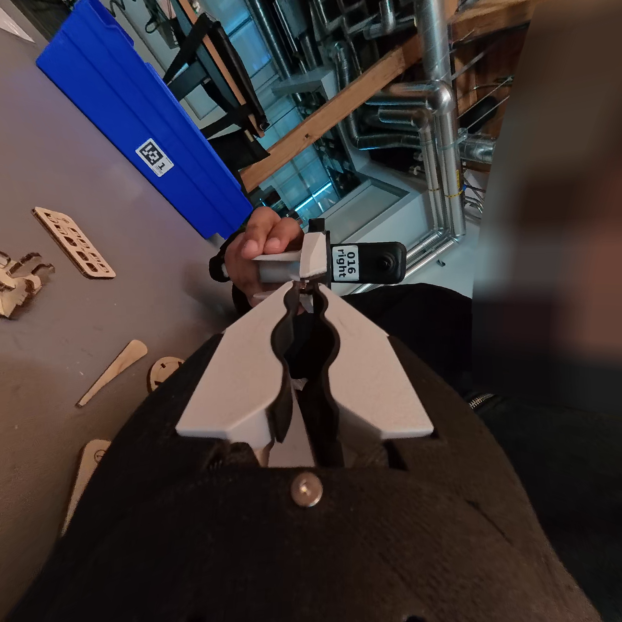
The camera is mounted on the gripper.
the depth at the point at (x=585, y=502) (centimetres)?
21 cm or so.
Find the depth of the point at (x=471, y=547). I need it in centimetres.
4 cm from the camera.
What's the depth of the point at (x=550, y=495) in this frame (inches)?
It's about 9 in away.
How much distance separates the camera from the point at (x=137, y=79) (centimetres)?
Maybe 32 cm.
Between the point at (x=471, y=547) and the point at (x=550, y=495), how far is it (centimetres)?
It's about 27 cm.
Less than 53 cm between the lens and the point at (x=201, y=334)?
Yes.
